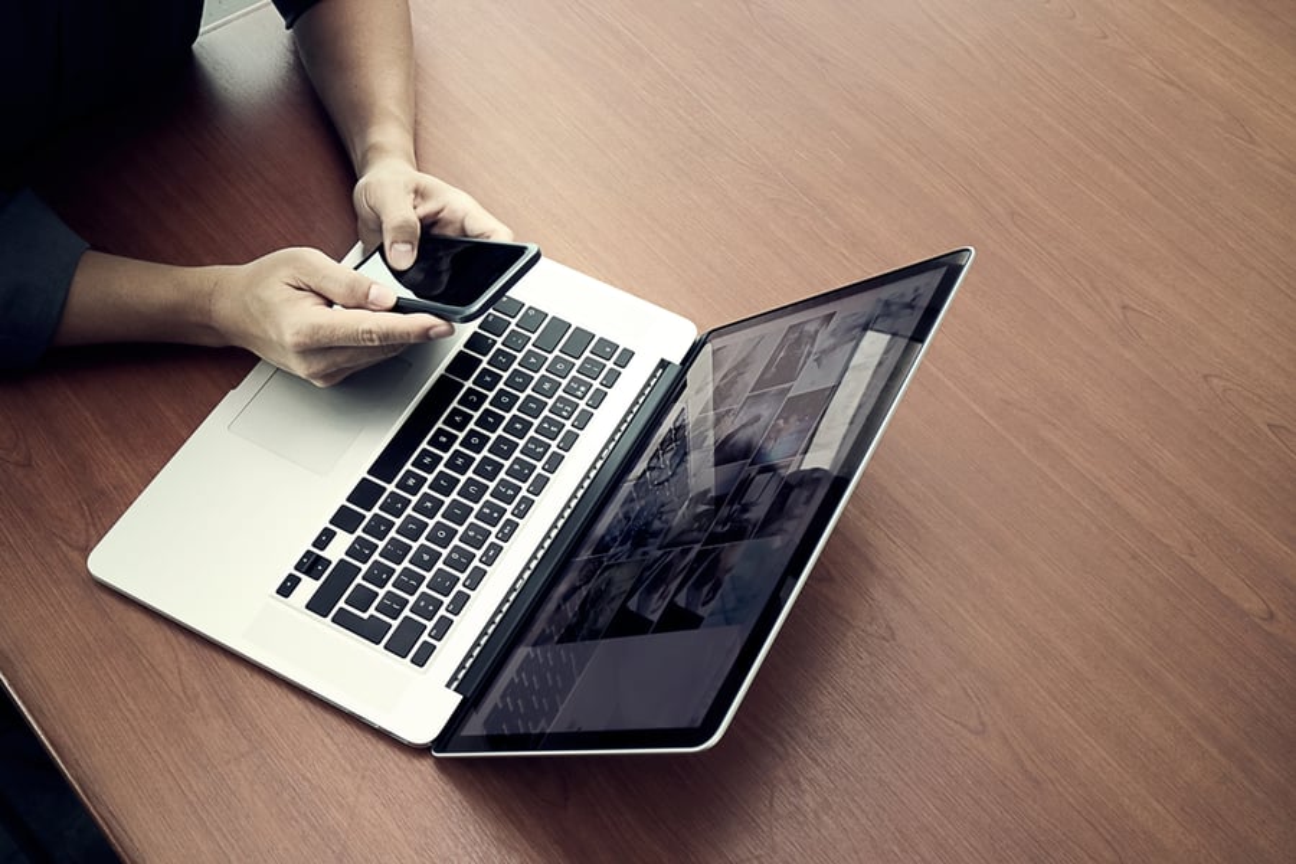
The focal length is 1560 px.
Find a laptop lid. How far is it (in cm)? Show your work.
Pixel: (706, 530)
Opposite edges: (524, 750), (961, 249)
Apparent size = √((961 - 524)² + (750 - 249)²) = 665 px
True size ≈ 38.7 cm
Distance = focal length × true size / apparent size = 1560 × 38.7 / 665 = 90.8 cm
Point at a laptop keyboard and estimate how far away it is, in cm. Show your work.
Pixel: (458, 481)
Opposite edges: (346, 628), (573, 329)
Apparent size = √((573 - 346)² + (628 - 329)²) = 375 px
True size ≈ 23.9 cm
Distance = focal length × true size / apparent size = 1560 × 23.9 / 375 = 99.4 cm
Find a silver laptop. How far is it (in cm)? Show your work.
Pixel: (536, 509)
Opposite edges: (104, 581), (889, 415)
Apparent size = √((889 - 104)² + (581 - 415)²) = 802 px
True size ≈ 49.1 cm
Distance = focal length × true size / apparent size = 1560 × 49.1 / 802 = 95.5 cm
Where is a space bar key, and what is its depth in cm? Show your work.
Pixel: (415, 429)
Opposite edges: (376, 478), (454, 379)
Apparent size = √((454 - 376)² + (478 - 379)²) = 126 px
True size ≈ 8.1 cm
Distance = focal length × true size / apparent size = 1560 × 8.1 / 126 = 100.3 cm
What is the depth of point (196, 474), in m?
0.982
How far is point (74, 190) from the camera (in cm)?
106.8
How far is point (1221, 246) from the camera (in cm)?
112.7
